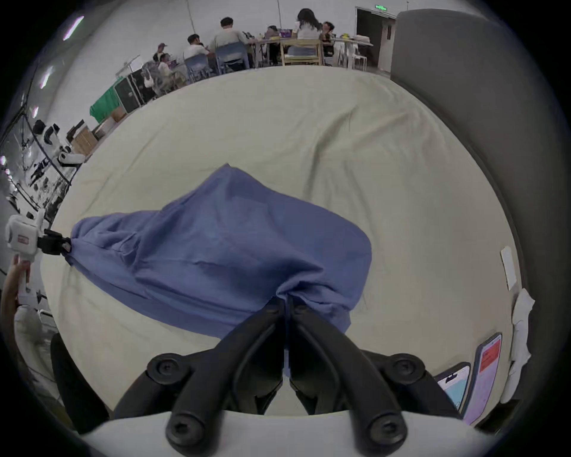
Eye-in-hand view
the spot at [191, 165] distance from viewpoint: 0.257 meters
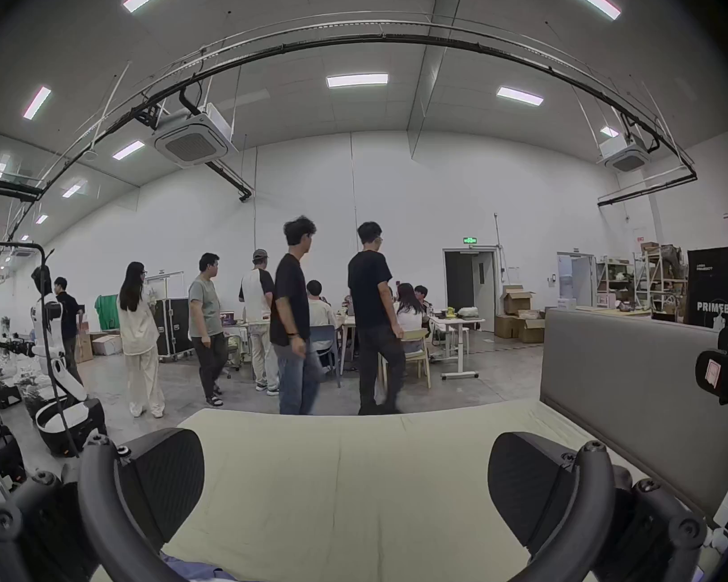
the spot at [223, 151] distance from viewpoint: 2.973 meters
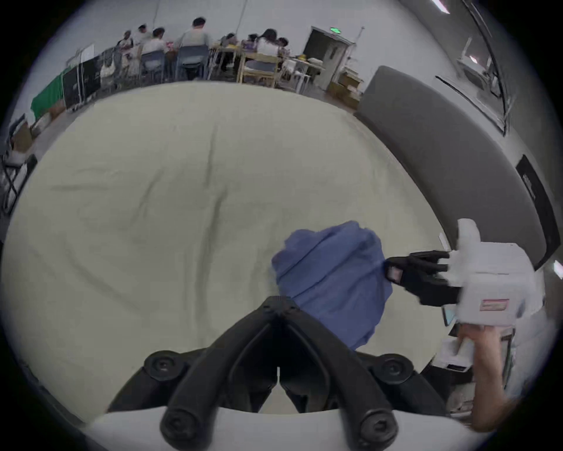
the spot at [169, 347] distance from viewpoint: 0.145 meters
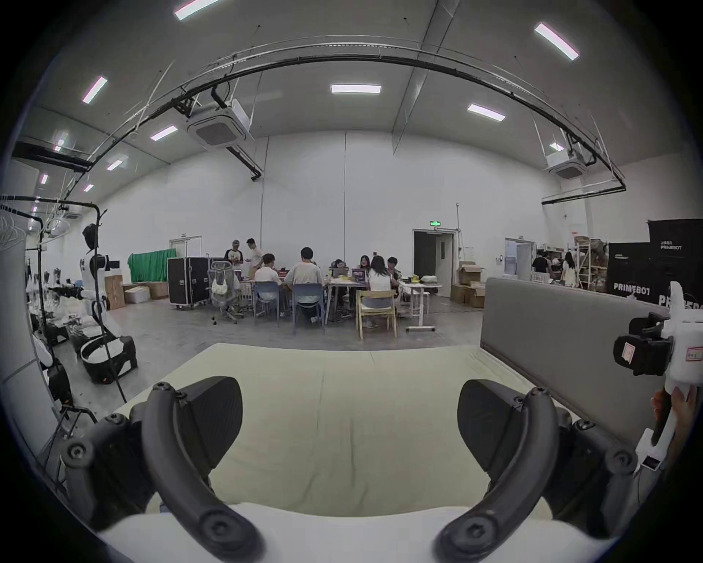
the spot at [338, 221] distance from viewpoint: 5.978 meters
